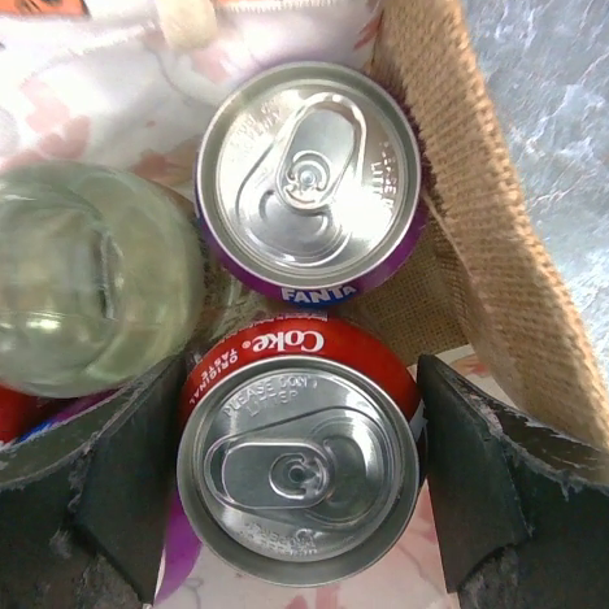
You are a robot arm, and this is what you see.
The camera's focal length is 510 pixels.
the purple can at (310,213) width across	2.1 inches
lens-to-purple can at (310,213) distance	4.8 inches
